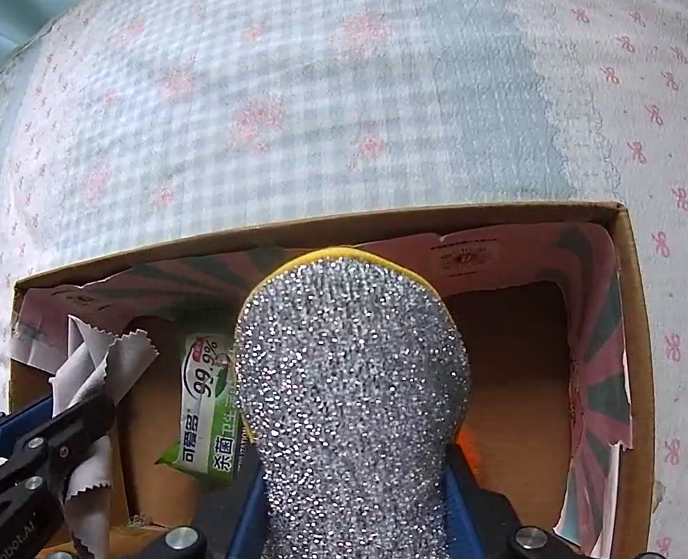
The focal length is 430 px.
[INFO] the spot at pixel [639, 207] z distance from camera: 211 mm.
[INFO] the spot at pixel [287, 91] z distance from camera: 296 mm.
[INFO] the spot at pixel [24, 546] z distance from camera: 82 mm.
